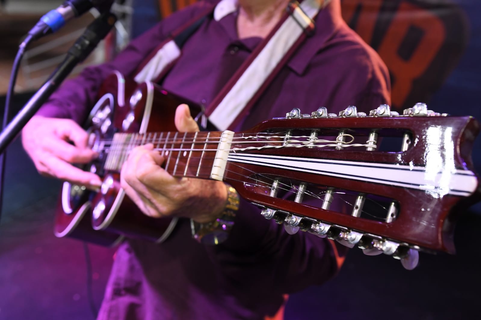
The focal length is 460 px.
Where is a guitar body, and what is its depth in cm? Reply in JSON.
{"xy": [112, 199], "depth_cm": 75.7}
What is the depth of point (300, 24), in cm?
71.1
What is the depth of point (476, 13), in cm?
104.9
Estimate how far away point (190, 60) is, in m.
0.879
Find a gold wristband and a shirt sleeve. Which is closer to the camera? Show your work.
Gold wristband: at (218, 224), depth ≈ 65.0 cm
Shirt sleeve: at (123, 63), depth ≈ 98.3 cm
Depths: 65.0 < 98.3
Closer to the camera: gold wristband
